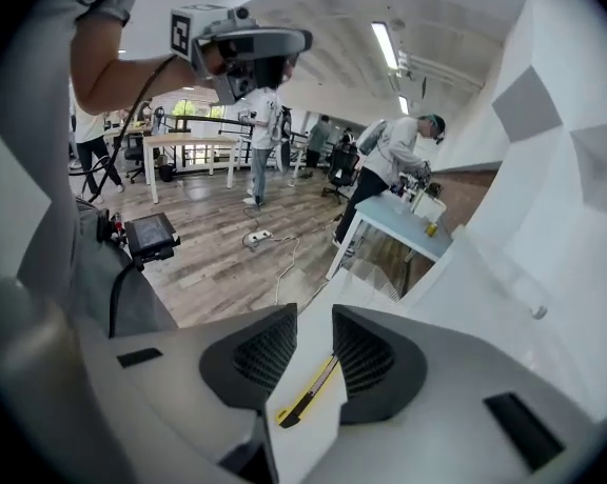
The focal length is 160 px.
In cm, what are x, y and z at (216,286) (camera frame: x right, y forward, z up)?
(-63.0, 106.6, -32.8)

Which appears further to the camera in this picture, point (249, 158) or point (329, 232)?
point (249, 158)

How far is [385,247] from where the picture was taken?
2203mm

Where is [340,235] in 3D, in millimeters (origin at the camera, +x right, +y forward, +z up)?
(423, 1761, 76)

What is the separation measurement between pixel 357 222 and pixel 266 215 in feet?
4.267

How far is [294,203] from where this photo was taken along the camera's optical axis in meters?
2.500

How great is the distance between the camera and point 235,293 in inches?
42.39

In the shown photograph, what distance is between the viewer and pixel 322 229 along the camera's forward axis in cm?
209.2

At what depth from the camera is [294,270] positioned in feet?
4.587

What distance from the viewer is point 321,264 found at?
155.0 cm

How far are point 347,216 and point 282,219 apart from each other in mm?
838

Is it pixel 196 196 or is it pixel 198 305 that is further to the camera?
pixel 196 196

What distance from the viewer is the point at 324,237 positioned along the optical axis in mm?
1958

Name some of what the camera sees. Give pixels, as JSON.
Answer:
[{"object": "utility knife", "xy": [311, 387]}]

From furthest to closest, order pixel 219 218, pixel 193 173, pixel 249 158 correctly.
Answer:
pixel 249 158, pixel 193 173, pixel 219 218

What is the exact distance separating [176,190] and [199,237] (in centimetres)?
119.2

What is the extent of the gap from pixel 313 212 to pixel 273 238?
101.8 cm

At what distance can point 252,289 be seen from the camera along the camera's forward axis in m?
1.139
